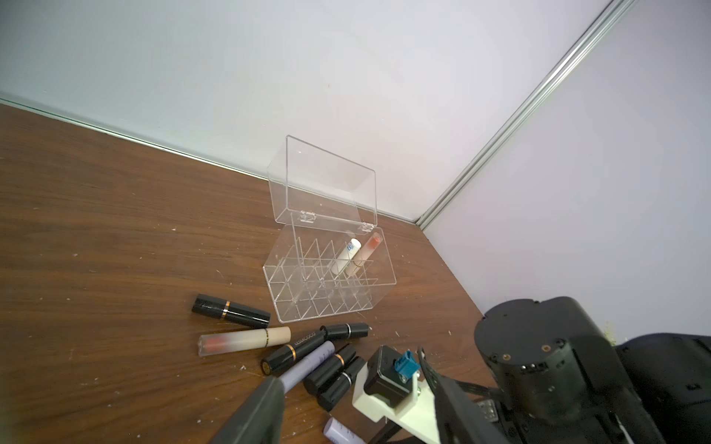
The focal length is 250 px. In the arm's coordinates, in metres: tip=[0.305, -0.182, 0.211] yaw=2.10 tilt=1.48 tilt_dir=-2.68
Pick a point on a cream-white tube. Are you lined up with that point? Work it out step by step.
Cream-white tube: pixel (347, 258)
Going straight down, the gripper lands: below the picture
Offset right in the picture ~ 0.077 m
Offset up in the picture ~ 0.290 m
Picture right, in the arm's axes = (cos(yaw), sin(yaw)) = (cos(2.10), sin(2.10)) = (-0.505, 0.863)
Picture up, in the arm's axes = (-sin(yaw), cos(yaw)) = (-0.863, -0.505)
Move = offset right * picture right + offset up * picture up = 0.077 * (-0.505, 0.863) + 0.290 * (-0.863, -0.505) = (-0.289, -0.080) m
New position = tip + move = (0.305, -0.182) + (-0.289, -0.080) = (0.016, -0.262) m
Length of the move = sqrt((-0.289)**2 + (-0.080)**2) = 0.300 m
Lined up (within 0.02 m)? 0.300 >= 0.02, so no
